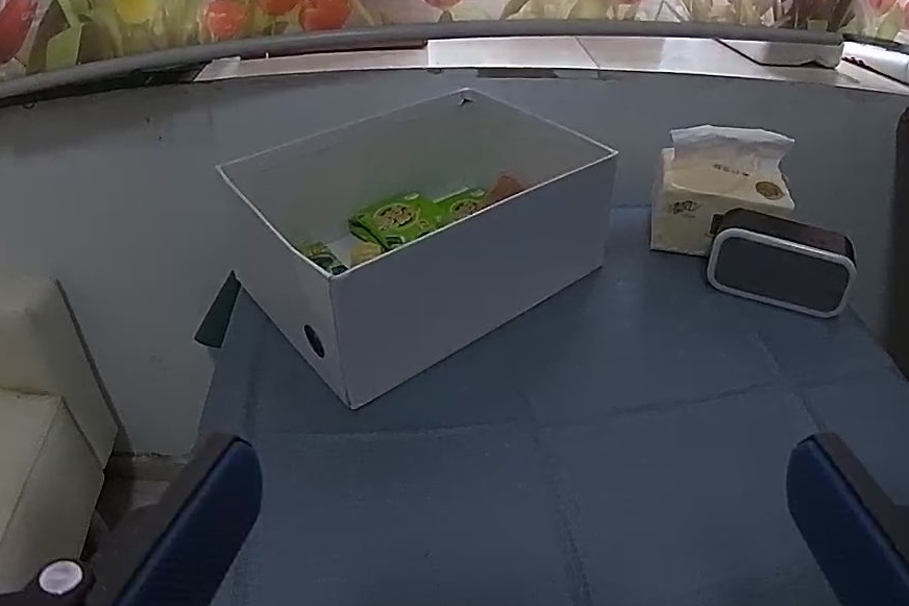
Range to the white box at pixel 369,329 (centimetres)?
41.7 centimetres
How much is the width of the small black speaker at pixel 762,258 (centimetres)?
8.0 centimetres
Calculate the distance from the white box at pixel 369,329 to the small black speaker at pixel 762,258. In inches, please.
13.8 inches
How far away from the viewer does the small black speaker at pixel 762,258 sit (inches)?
21.9 inches
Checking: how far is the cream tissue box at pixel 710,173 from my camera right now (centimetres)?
61.1 centimetres
